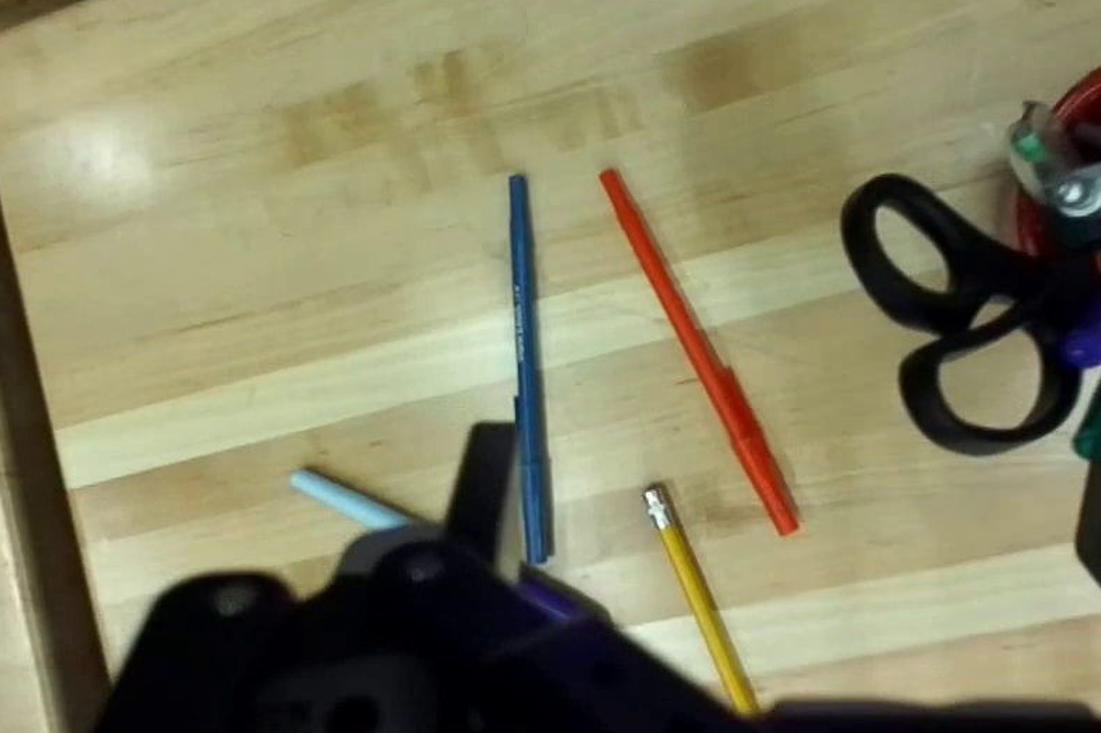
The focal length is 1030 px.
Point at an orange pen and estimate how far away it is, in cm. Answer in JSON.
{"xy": [713, 374], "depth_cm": 39.0}
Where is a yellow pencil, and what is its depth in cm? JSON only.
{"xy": [656, 501], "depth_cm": 39.5}
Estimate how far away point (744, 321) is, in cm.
39.0
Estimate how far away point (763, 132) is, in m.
0.386
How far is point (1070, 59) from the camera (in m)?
0.362
